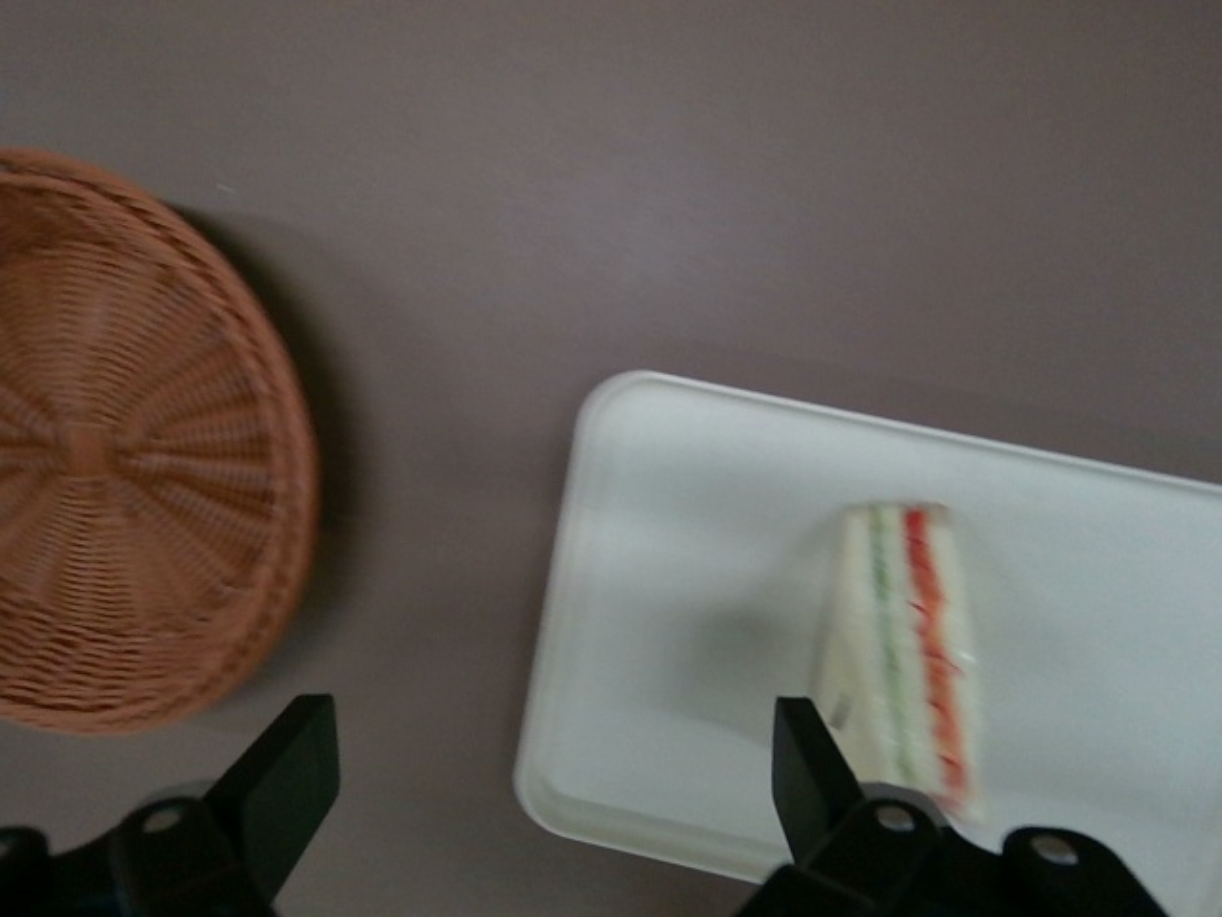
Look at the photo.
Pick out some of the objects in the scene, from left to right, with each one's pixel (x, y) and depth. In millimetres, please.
- brown wicker basket: [159, 455]; 402 mm
- white plastic tray: [690, 589]; 395 mm

